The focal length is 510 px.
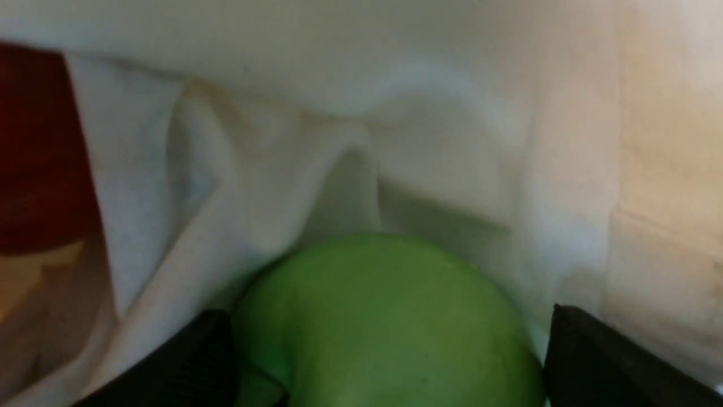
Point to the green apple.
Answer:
(384, 293)

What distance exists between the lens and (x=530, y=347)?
0.384 ft

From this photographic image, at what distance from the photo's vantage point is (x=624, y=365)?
93 mm

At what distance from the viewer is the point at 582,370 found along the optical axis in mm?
90

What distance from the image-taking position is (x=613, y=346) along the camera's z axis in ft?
0.33

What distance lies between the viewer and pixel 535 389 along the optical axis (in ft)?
0.36

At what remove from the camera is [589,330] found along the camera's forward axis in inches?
4.15

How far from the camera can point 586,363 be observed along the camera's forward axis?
9.3 cm
